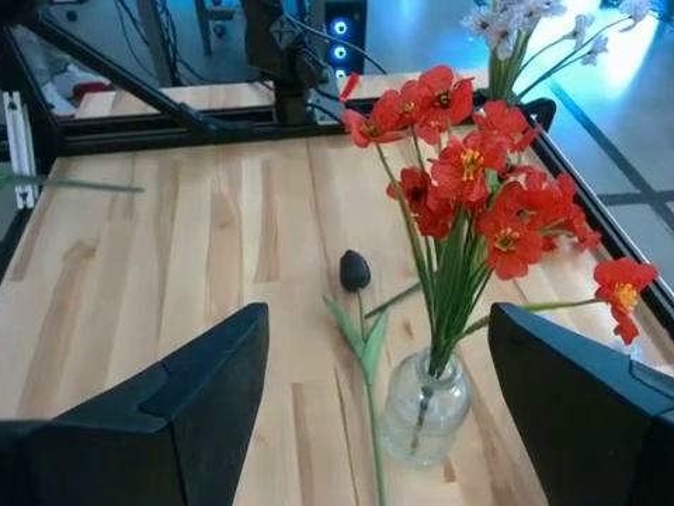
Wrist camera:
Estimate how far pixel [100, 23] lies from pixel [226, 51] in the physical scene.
approx 1.04 metres

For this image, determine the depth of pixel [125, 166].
I'd say 0.67 metres.

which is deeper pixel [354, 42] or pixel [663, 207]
Pixel [354, 42] is further.

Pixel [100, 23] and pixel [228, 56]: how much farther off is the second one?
Around 0.91 metres deeper.

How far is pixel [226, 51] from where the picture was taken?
About 2.53 metres from the camera.

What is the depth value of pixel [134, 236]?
I'd say 0.57 metres.

